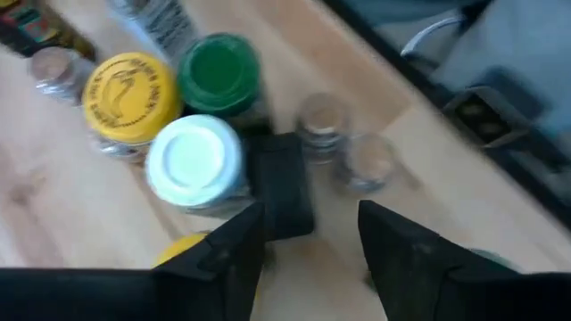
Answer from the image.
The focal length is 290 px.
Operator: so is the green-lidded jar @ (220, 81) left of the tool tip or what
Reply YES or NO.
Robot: YES
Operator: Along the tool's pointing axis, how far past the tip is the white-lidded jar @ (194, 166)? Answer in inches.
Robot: 1.1in
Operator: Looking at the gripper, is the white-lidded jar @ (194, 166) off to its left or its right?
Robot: left
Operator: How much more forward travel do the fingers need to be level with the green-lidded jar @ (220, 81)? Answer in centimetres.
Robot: 5.4cm
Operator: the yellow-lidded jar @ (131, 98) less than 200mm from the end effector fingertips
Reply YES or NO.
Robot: YES
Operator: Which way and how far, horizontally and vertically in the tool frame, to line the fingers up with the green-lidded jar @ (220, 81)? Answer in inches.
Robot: 1.7in left, then 1.7in up
